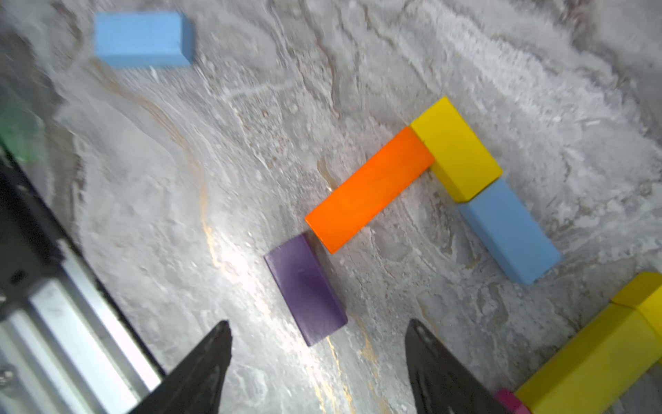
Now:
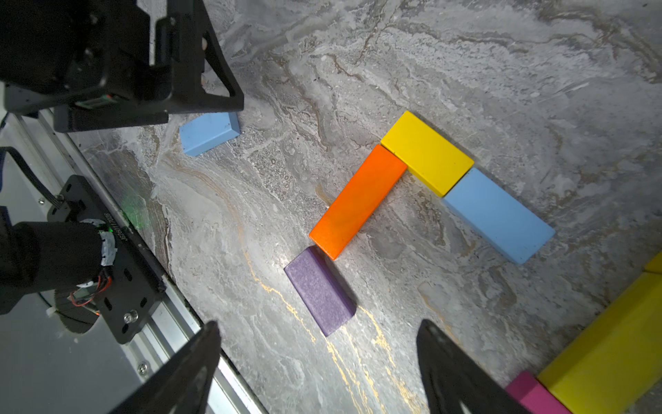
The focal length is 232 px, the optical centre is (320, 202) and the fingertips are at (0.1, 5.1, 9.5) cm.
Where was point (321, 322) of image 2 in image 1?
[305, 329]
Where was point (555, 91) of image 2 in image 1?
[573, 120]
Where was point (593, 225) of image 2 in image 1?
[581, 255]
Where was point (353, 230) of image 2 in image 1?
[362, 222]
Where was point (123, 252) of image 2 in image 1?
out of view
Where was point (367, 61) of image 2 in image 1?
[403, 27]
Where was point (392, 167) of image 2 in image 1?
[418, 158]
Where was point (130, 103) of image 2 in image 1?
out of view
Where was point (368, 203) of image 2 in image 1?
[384, 194]
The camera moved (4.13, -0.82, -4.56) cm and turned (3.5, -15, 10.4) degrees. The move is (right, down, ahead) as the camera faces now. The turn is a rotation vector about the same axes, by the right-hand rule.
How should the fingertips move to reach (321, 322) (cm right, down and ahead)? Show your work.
In image 1: (305, 329)
Lens distortion: small
With the camera's turn undone = (305, 329) rotated by (-3.5, 15, -10.4) degrees = (393, 347)
Disparity in x = 393 - 321 = 72 px
Pixels from centre = 393 - 320 = 73 px
Depth = (focal length * move right - pixels from centre * move ahead) / disparity = (232 * 4.13 - 73 * (-4.56)) / 72 = (958.16 - (-332.88)) / 72 = 1291.04 / 72 = 17.9 cm
Right of the camera: about 0.1 cm
Down from the camera: about 8.6 cm
Offset = (right, down, depth) - fingertips = (0.1, 8.6, 17.9) - (0.1, 5.1, 9.5) = (0.0, 3.5, 8.4) cm
If I closed now, would that point be between the fingertips? no
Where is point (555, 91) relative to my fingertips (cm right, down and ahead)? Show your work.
In image 1: (573, 120)
Lens distortion: small
With the camera's turn undone = (573, 120) rotated by (-3.5, 15, -10.4) degrees = (719, 36)
Disparity in x = 719 - 555 = 164 px
Pixels from centre = 719 - 320 = 399 px
Depth = (focal length * move right - pixels from centre * move ahead) / disparity = (232 * 4.13 - 399 * (-4.56)) / 164 = (958.16 - (-1819.44)) / 164 = 2777.6 / 164 = 16.9 cm
Right of the camera: about 17.2 cm
Down from the camera: about -7.6 cm
Offset = (right, down, depth) - fingertips = (17.2, -7.6, 16.9) - (0.1, 5.1, 9.5) = (17.1, -12.7, 7.4) cm
If I closed now, would that point be between the fingertips? no
